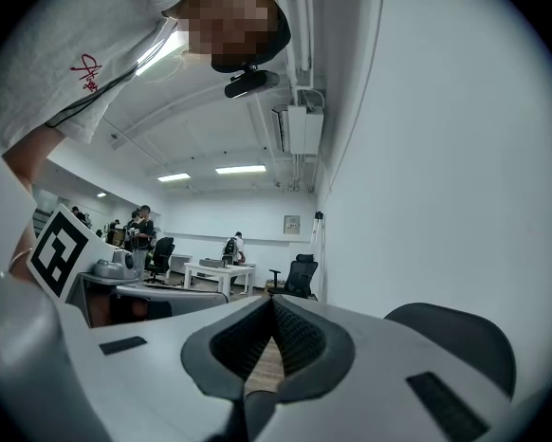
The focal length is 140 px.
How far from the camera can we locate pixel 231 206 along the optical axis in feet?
16.01

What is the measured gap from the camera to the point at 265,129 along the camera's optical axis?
88.96 inches

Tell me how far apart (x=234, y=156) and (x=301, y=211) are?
2.59 metres

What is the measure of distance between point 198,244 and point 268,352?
4639 mm

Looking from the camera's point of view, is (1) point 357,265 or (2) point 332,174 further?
(2) point 332,174

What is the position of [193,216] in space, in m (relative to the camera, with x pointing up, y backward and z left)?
(0.173, -5.027, 3.140)

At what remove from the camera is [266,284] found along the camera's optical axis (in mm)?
4054

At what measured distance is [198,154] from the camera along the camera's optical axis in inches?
144.65

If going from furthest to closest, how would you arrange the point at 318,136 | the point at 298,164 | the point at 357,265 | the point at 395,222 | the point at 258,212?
1. the point at 258,212
2. the point at 298,164
3. the point at 318,136
4. the point at 357,265
5. the point at 395,222

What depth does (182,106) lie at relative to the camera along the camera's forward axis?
219.5cm

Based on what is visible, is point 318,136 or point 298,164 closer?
point 318,136

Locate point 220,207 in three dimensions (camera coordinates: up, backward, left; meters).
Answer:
(0.500, -4.938, 1.994)

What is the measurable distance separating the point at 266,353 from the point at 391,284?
1298 millimetres

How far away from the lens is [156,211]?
4974 millimetres

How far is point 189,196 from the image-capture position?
5241 mm

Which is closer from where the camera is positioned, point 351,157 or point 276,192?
point 351,157

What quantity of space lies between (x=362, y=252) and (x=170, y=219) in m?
6.57

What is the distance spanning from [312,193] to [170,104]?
448.1cm

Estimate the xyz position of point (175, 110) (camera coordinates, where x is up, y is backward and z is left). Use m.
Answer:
(2.398, -2.246, 2.126)

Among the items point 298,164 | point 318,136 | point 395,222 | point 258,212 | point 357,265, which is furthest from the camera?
point 258,212

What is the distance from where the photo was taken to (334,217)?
223.7cm

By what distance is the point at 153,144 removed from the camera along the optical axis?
3.06 m

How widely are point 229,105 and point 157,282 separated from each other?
4237 millimetres
